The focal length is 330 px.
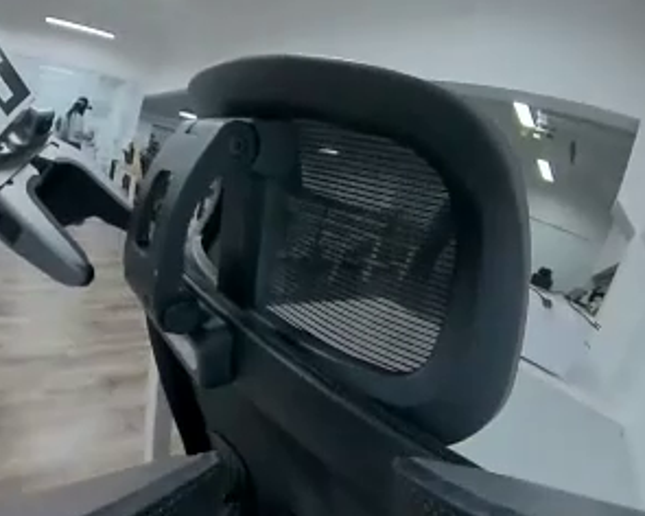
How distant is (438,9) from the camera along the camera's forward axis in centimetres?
228.1

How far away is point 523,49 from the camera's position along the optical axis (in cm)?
192.2

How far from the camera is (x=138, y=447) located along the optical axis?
107.2cm

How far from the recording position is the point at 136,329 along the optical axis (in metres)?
1.901

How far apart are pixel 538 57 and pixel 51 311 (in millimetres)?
3603

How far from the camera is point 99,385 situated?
4.269 feet

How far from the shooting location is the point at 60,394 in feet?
3.731

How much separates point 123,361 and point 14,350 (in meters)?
0.589

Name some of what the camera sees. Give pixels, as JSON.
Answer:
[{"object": "chair", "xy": [368, 261]}]

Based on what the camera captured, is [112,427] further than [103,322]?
No

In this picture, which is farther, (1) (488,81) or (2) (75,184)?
(1) (488,81)

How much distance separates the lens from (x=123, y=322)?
1.909 metres

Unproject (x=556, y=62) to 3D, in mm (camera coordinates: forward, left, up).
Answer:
(1801, -1544, 1315)

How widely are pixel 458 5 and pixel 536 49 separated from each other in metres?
0.732

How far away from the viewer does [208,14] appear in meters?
3.796

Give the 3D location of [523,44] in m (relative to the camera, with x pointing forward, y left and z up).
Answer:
(1.917, -1.386, 1.487)

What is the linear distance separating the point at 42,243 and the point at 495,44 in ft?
9.159
